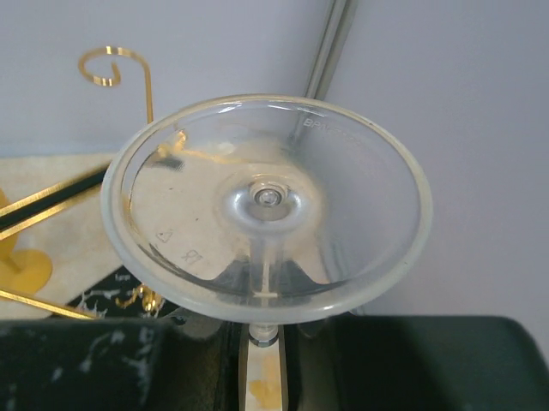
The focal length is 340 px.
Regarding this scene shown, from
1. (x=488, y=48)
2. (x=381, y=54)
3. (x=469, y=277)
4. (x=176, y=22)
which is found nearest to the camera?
(x=488, y=48)

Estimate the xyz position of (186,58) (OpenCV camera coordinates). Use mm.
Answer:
(-139, -237, 528)

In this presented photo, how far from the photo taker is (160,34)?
0.489m

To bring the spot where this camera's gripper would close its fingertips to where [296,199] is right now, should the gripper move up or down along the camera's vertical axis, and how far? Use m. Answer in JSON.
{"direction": "up", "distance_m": 0.023}

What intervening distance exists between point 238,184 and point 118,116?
0.546 m

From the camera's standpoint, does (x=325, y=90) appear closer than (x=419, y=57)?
No

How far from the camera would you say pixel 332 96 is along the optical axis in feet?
1.909

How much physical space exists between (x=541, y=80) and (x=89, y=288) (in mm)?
525

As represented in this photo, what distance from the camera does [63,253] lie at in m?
0.474

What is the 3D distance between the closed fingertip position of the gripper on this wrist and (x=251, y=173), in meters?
0.042

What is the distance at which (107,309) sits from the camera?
42.2cm

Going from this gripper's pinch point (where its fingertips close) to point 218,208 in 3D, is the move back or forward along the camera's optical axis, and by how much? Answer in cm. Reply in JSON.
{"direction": "back", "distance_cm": 3.7}

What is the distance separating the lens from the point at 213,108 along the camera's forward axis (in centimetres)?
13.5

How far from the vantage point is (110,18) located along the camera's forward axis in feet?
1.494

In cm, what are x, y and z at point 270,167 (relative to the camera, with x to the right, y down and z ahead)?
(-0.1, -1.5, 12.5)

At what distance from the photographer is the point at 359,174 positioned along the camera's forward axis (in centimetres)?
11.7

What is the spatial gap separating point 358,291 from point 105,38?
21.20 inches

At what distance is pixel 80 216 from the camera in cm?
51.3

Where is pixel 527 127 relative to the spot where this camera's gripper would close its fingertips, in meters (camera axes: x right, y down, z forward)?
(0.215, -0.088, 0.128)

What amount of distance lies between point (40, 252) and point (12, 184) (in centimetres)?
14.2

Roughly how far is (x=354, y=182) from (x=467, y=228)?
0.935ft

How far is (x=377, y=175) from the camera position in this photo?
115 millimetres

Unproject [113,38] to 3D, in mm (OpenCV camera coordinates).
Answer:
(-231, -244, 478)

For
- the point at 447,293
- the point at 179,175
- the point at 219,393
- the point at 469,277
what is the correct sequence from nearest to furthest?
the point at 219,393 < the point at 179,175 < the point at 469,277 < the point at 447,293

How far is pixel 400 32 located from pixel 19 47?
506 mm

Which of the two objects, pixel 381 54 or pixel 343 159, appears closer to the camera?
pixel 343 159
